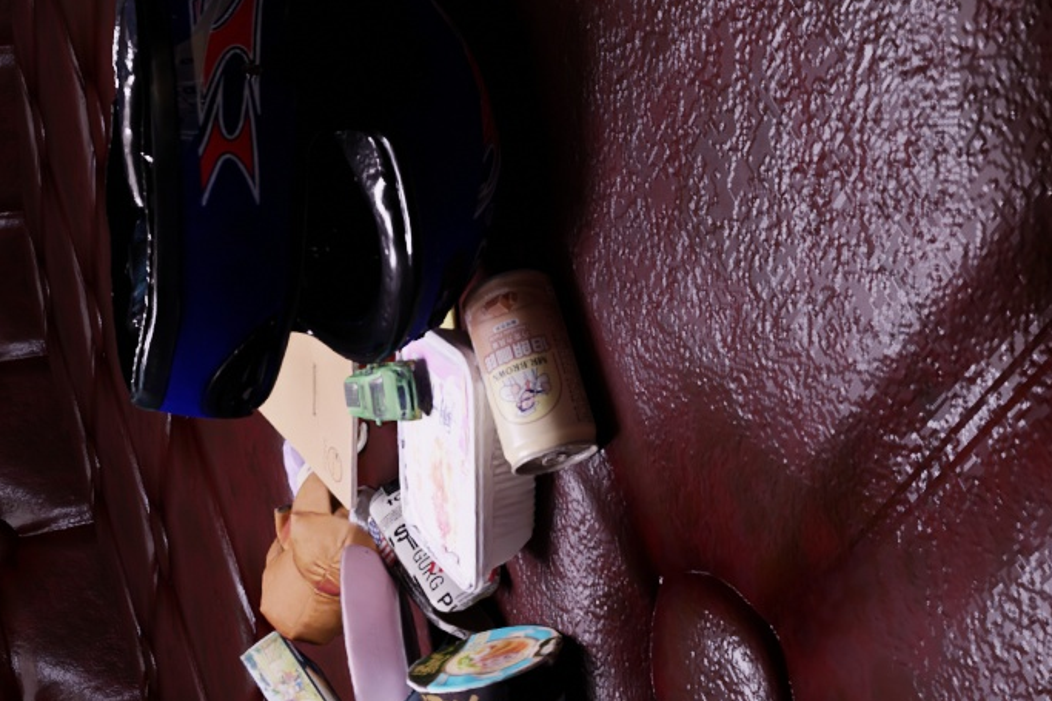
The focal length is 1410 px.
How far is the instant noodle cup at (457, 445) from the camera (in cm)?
97.9
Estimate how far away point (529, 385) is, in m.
0.837
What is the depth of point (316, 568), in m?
1.195
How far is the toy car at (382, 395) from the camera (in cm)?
98.7
